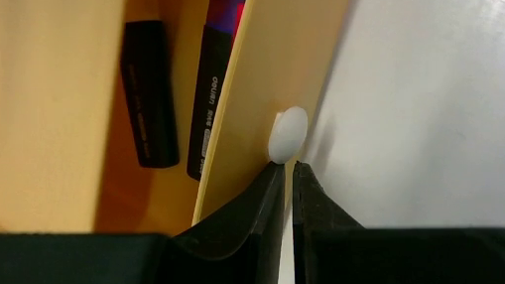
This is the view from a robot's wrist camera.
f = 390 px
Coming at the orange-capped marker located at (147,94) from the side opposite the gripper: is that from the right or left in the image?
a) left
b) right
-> a) left
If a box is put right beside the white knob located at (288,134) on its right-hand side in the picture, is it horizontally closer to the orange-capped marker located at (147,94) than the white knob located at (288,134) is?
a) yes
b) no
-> b) no
